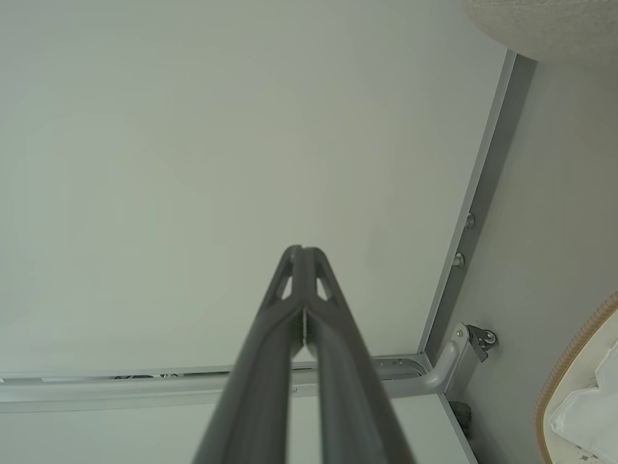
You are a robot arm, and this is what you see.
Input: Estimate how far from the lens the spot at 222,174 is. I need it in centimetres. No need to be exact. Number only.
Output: 63
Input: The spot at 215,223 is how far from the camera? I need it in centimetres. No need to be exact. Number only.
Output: 68
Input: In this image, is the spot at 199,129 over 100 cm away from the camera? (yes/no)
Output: no
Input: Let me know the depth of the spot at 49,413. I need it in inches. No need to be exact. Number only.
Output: 28
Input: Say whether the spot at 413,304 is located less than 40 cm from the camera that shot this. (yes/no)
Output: no
